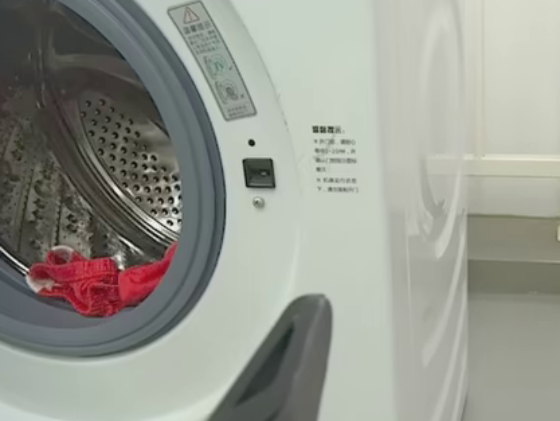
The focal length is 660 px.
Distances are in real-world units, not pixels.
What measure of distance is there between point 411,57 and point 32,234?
1.870ft

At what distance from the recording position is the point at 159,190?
96.3 centimetres

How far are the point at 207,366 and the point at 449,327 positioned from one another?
28.2 cm

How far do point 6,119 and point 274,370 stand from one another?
87.9cm

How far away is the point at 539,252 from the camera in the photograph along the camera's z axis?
1238mm

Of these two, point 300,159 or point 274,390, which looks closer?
point 274,390

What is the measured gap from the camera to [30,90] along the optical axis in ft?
3.083

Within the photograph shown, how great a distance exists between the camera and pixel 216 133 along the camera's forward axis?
48.9 centimetres

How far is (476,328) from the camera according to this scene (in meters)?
1.121

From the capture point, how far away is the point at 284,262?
501mm

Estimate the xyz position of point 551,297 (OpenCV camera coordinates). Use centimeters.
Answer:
(51.7, 16.6, 119.5)

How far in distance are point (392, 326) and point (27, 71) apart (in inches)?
25.76

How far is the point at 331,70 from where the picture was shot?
0.425m

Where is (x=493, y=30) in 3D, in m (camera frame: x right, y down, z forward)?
(0.431, -0.373, 1.317)

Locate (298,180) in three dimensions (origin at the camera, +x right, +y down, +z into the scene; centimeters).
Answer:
(1.3, -2.0, 45.6)

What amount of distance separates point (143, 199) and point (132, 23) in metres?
0.525

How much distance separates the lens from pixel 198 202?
50.7 cm

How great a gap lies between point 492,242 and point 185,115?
960mm

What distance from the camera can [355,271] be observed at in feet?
1.520
